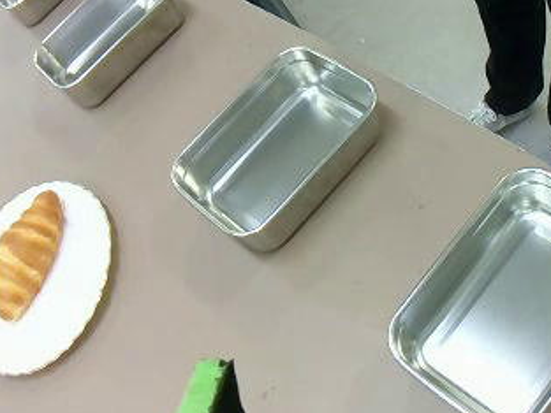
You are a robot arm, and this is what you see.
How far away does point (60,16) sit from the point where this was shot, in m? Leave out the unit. 0.847
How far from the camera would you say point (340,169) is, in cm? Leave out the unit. 56.3
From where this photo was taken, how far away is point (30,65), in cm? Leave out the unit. 82.2
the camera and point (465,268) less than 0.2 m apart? no
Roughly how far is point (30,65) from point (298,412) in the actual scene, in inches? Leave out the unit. 23.3
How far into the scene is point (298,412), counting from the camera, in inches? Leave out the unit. 19.8
